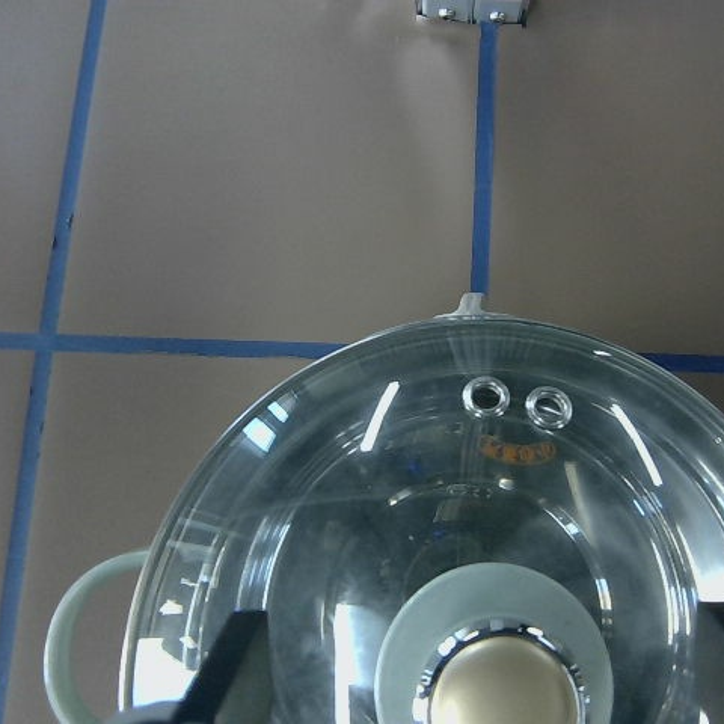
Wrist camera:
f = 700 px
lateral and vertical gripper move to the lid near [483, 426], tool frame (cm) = 1.2 to the right, 2.1 up
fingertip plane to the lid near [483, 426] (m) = 0.126
